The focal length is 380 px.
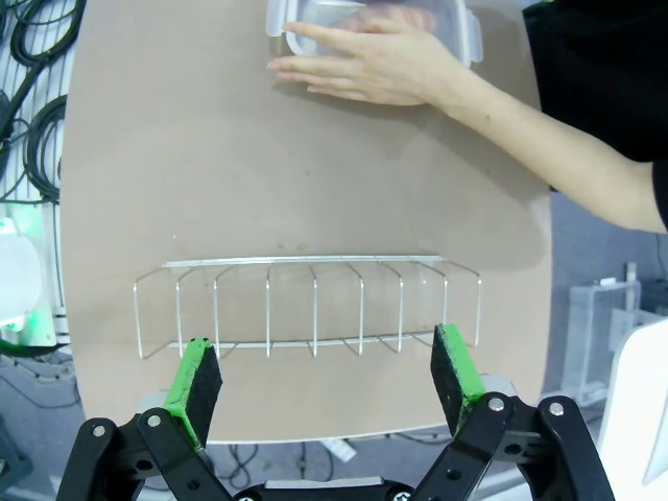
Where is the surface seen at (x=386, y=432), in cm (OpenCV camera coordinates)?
(6.3, 20.7, 41.6)

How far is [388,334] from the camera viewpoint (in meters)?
0.41

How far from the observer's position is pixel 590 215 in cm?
141.7

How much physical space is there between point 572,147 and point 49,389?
1.71m

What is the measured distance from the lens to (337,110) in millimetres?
390

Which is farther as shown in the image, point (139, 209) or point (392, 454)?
point (392, 454)

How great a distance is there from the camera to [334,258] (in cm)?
39.5

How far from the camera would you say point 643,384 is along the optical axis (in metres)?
0.48

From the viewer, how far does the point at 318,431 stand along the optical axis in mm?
405

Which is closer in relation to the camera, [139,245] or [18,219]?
[139,245]

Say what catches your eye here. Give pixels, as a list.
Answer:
- wire rack (309, 307)

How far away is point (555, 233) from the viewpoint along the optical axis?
1.40 meters

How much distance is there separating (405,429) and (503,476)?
154.5 cm

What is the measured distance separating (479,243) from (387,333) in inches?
5.83

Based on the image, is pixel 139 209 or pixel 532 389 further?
pixel 532 389

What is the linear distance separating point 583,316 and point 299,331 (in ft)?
4.87

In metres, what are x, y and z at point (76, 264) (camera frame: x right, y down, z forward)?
(-0.291, 0.007, 0.361)

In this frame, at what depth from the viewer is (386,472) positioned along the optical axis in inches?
54.46
